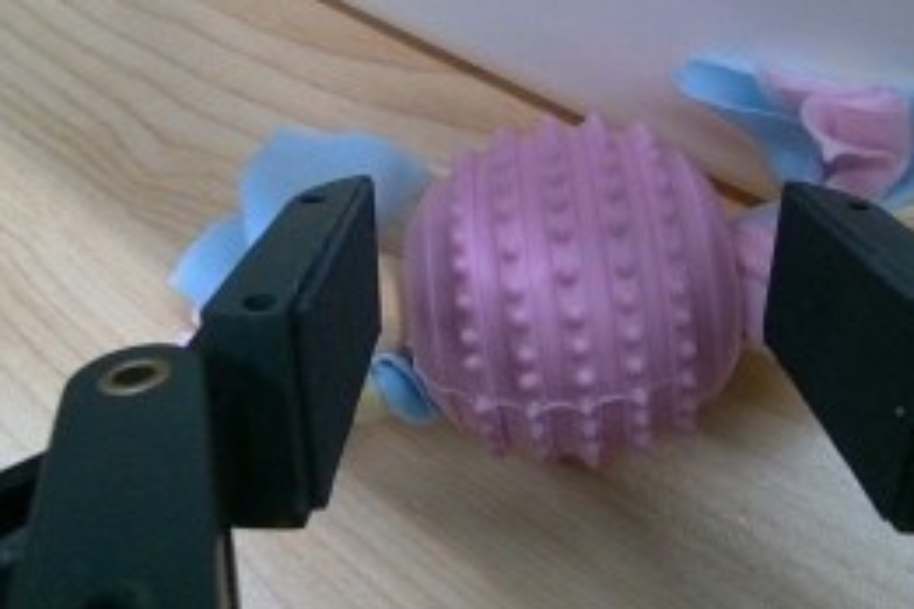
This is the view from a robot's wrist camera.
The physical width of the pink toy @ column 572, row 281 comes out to 4.3 cm.
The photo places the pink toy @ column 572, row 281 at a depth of 9.3 cm.
